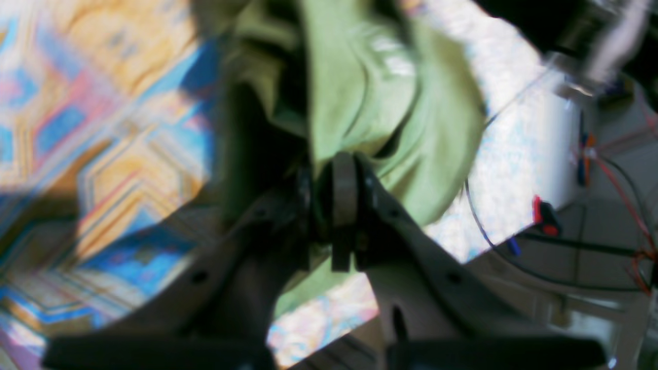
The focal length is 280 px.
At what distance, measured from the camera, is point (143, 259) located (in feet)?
0.388

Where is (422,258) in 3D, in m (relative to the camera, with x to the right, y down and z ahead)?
(0.021, 0.017, 0.067)

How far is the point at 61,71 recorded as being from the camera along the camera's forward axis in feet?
0.328

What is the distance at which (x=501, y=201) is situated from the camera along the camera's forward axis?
1.478 ft

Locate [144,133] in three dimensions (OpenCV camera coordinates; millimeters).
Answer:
(-80, -23, 118)

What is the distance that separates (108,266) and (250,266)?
0.082 metres

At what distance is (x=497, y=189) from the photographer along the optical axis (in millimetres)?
436

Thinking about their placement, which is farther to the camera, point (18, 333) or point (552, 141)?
point (552, 141)

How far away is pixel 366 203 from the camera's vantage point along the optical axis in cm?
9.1

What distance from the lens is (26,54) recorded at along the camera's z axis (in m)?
0.094

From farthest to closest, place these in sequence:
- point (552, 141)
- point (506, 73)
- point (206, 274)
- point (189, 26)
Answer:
point (552, 141) > point (506, 73) > point (189, 26) > point (206, 274)

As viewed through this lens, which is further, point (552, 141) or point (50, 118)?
point (552, 141)

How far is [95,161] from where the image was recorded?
107 mm

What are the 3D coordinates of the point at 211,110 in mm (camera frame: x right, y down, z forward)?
(-60, -38, 135)

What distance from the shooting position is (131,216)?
0.115 metres

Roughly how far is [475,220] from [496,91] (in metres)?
0.189

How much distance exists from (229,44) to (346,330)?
7.65 inches

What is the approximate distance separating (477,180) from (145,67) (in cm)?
38.2

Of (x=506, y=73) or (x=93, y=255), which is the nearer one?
(x=93, y=255)

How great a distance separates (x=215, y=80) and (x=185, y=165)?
43 mm

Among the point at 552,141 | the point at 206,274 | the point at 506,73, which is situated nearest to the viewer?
the point at 206,274

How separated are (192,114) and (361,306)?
17.4 cm

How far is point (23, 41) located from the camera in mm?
93
